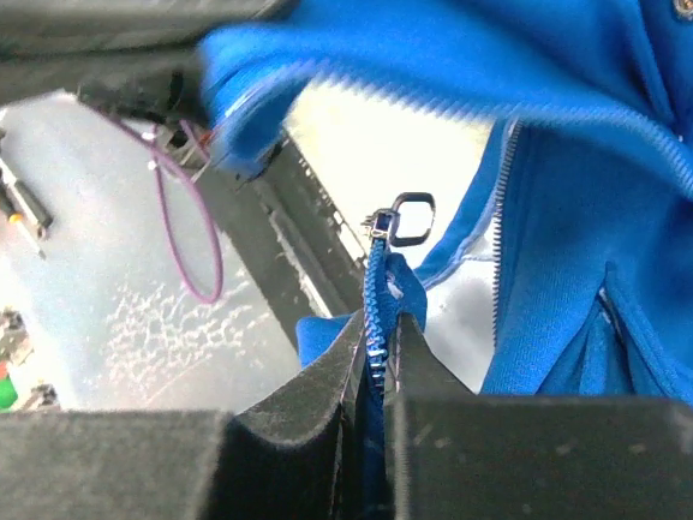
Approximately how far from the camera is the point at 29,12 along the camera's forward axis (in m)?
0.10

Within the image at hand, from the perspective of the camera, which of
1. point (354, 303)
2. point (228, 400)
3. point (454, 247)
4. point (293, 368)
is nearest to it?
point (454, 247)

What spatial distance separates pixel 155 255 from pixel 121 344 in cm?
12.7

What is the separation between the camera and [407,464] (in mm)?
31

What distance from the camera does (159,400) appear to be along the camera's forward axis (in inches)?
24.85

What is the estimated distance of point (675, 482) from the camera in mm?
28

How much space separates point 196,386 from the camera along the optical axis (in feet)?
1.96

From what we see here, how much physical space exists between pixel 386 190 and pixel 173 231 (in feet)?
0.88

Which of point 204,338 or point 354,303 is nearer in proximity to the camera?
point 354,303

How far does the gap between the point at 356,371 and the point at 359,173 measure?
1.269ft

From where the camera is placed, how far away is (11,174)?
757 millimetres

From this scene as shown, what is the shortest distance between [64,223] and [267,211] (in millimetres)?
336

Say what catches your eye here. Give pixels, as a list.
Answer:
- purple cable (189, 229)

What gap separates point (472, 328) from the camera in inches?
16.49

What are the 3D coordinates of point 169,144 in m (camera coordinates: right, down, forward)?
(-0.190, -0.126, 0.592)

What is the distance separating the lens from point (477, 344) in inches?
16.45

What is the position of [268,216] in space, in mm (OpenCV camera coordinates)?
(-75, -43, 525)

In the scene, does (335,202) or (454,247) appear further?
(335,202)
